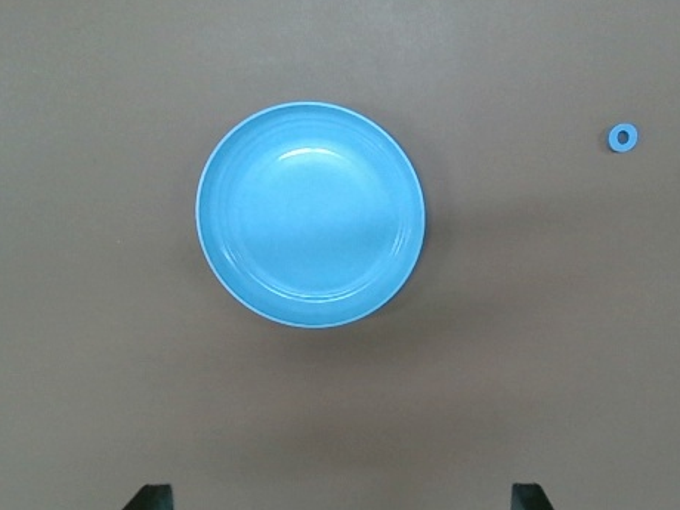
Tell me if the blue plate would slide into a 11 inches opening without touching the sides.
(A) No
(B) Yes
B
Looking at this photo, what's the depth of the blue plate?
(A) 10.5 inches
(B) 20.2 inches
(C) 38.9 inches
B
